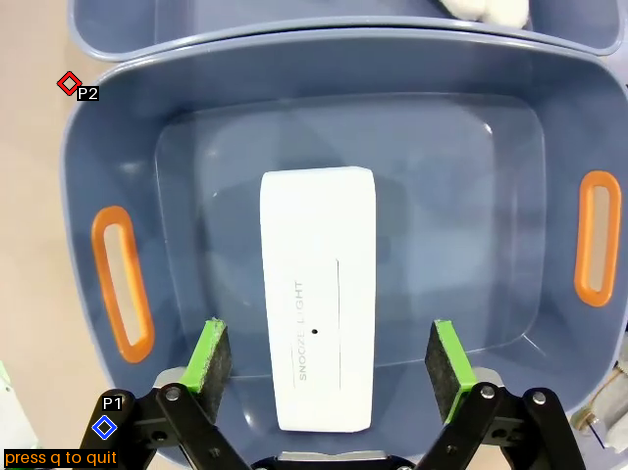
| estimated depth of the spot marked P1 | 0.08 m. |
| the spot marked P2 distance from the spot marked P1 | 0.25 m. |
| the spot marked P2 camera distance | 0.21 m. |
